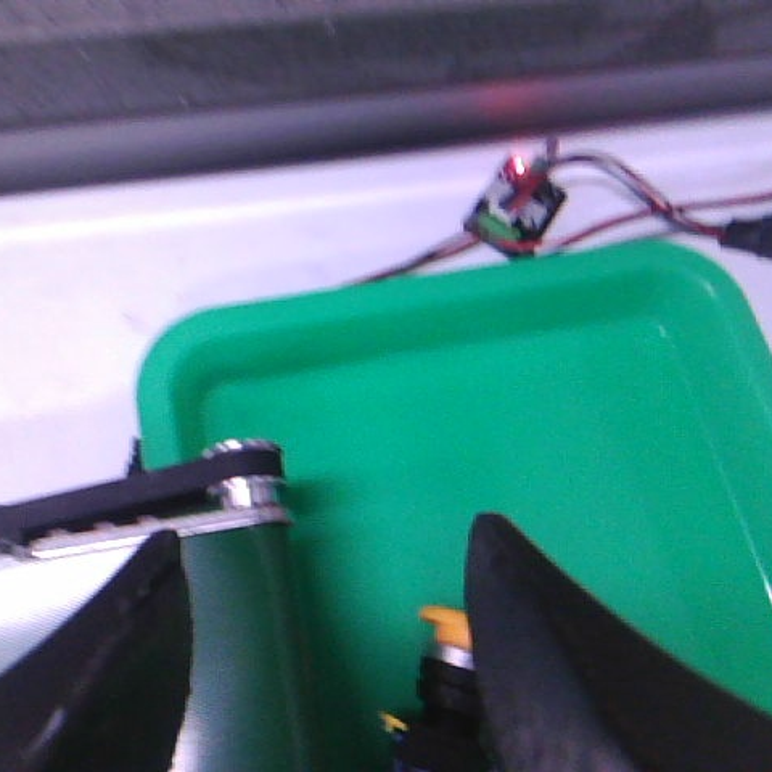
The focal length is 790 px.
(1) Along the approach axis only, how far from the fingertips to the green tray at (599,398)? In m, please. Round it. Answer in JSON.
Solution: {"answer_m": 0.22}
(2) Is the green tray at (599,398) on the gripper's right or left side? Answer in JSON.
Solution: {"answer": "right"}
